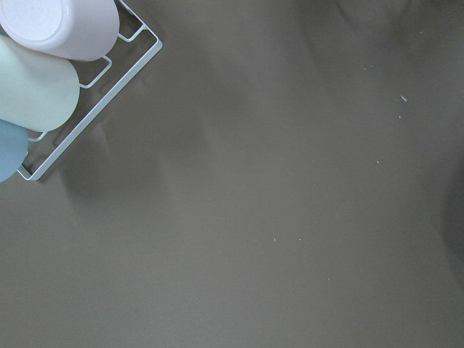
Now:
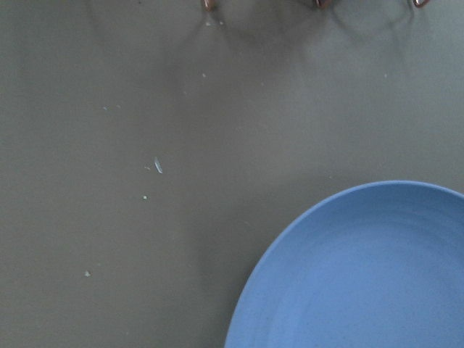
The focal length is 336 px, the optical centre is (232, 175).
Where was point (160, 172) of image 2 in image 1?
[405, 100]
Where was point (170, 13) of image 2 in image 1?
out of view
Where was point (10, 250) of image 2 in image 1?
[334, 155]
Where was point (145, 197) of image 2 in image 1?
[399, 117]
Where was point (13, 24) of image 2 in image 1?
[300, 30]
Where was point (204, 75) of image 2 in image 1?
[421, 32]
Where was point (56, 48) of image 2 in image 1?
[328, 38]
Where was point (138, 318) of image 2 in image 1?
[409, 182]
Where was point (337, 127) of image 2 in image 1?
out of view
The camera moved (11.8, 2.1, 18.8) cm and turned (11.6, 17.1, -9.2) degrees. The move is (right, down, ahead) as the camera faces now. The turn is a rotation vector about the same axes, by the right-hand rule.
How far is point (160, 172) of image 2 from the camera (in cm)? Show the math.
Same point in image 1: (405, 100)
Lens distortion: small
Corrected for the turn = (405, 100) rotated by (-11.6, -17.1, 9.2) degrees = (294, 191)
Shift in x = 294 - 160 = 134 px
Pixels from centre = 294 - 232 = 62 px
Depth = (focal length · move right - pixels from centre · move ahead) / shift = (336 · 11.8 - 62 · 18.8) / 134 = (3964.8 - 1165.6) / 134 = 2799.2 / 134 = 20.9 cm
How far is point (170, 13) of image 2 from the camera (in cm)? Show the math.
Same point in image 1: out of view, so can't triangulate
Depth ≈ 23.8 cm
